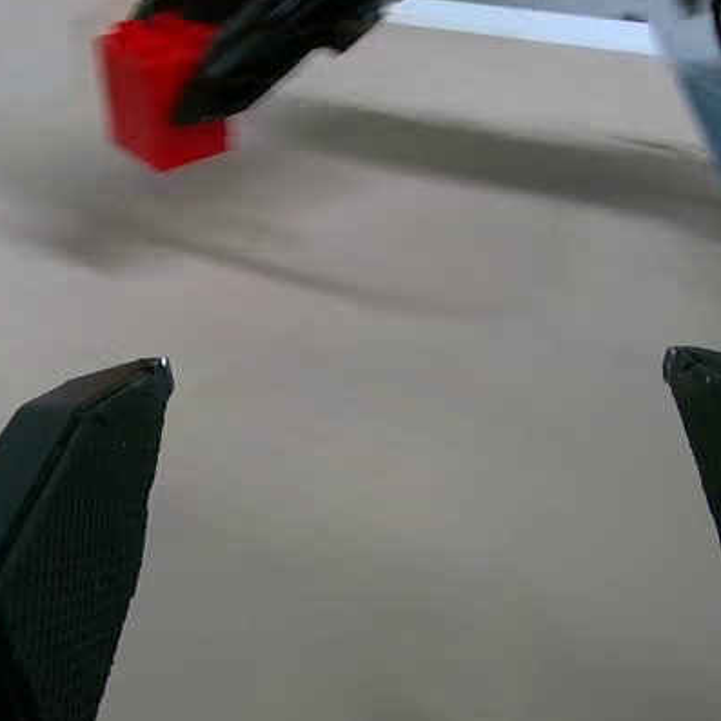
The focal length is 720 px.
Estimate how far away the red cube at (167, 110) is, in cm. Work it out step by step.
Actual size ≈ 5.8 cm
Opposite edges: (153, 17), (176, 167)
Size in pixels = √((176 − 153)² + (167 − 17)²) = 152 px
Distance = focal length × actual size ÷ size in pixels = 720 × 5.8 ÷ 152 = 27.5 cm
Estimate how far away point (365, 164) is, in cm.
37.9
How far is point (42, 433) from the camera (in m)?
0.072
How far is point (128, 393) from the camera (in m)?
0.085
